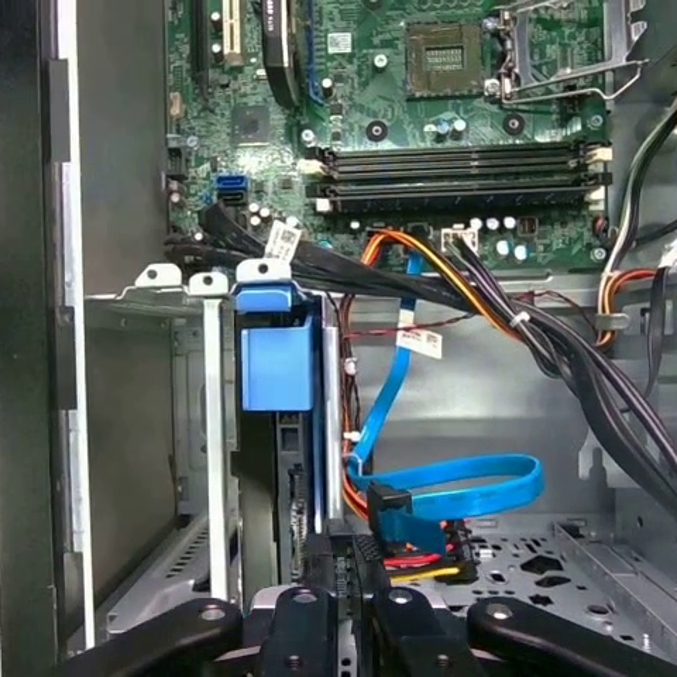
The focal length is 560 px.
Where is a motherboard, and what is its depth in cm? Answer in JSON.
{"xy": [340, 119], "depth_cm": 31.6}
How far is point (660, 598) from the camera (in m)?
0.231
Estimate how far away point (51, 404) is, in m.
0.169
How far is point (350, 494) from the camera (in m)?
0.238
